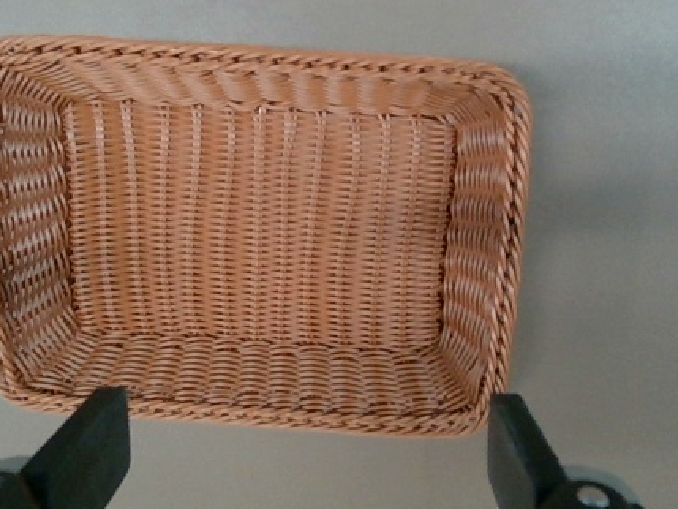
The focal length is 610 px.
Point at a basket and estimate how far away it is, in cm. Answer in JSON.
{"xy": [239, 234], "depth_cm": 44.0}
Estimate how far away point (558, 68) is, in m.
0.42
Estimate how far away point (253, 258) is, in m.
0.44
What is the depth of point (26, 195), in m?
0.41
